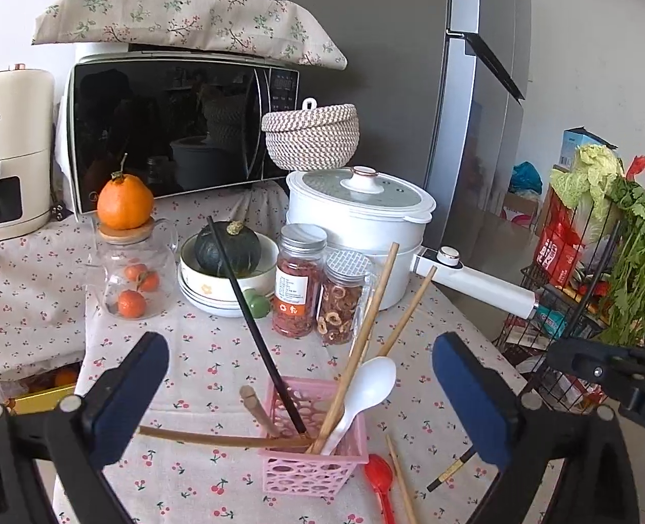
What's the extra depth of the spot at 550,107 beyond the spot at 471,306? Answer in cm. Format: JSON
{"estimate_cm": 83.6}

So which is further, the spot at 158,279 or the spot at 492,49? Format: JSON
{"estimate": "spot at 492,49"}

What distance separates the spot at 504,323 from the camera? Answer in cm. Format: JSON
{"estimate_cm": 57.4}

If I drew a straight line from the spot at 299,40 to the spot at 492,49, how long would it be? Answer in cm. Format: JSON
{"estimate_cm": 45.6}

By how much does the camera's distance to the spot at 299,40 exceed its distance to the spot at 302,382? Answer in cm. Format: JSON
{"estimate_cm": 26.0}

